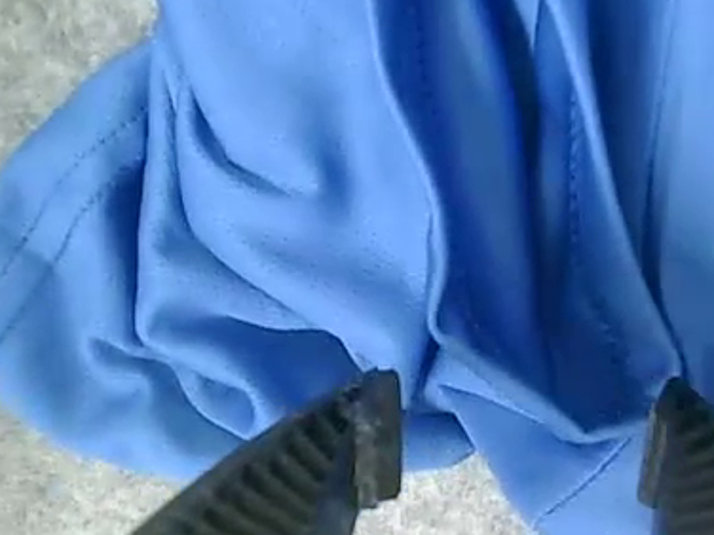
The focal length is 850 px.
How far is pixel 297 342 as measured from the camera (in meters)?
0.18

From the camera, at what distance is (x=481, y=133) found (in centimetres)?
13.5

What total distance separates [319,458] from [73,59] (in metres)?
0.10

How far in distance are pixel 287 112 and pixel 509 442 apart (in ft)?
0.24

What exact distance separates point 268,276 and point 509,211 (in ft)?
0.17

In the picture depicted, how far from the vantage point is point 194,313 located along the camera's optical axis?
0.17 metres

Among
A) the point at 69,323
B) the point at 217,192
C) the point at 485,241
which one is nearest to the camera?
the point at 485,241

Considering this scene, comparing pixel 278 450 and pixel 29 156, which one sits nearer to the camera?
pixel 278 450

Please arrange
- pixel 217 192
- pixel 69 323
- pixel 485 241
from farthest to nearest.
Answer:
pixel 69 323
pixel 217 192
pixel 485 241

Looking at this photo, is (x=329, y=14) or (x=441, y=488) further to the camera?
(x=441, y=488)

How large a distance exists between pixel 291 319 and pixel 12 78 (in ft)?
0.24

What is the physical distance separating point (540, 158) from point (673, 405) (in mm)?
45

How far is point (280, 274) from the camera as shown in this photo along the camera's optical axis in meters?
0.16

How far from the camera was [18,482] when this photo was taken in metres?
0.23

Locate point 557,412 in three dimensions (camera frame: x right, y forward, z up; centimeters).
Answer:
(3.3, 13.8, -2.4)

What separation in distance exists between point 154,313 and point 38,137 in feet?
0.13

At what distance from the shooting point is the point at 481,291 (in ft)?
0.45

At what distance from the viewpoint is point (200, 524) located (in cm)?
9.7

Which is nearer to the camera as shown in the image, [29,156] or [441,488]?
[29,156]

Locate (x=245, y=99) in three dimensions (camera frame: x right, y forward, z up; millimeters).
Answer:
(-19, 149, 29)

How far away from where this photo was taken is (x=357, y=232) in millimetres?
159

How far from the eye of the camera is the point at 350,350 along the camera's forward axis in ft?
0.57

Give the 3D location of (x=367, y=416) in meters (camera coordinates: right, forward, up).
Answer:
(0.001, 0.118, -0.020)
